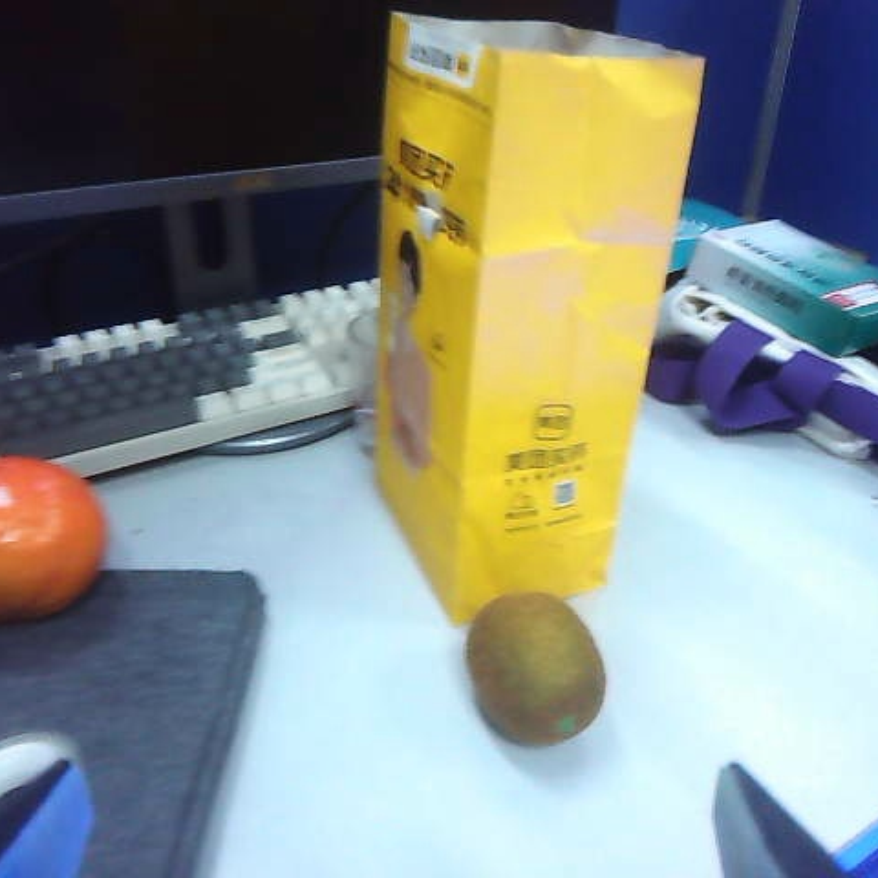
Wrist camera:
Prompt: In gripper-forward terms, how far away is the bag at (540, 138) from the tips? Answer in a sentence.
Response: Along where the gripper points, the separation between its tips and the bag at (540, 138) is 278 millimeters.

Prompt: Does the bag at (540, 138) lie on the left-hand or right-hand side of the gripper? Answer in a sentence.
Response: The lateral correction needed for the bag at (540, 138) is to the right.

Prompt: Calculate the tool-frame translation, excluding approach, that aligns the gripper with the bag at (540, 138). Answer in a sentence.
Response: To line the gripper up with the bag at (540, 138) in its own frame, it should move 32 millimeters right and 25 millimeters up.

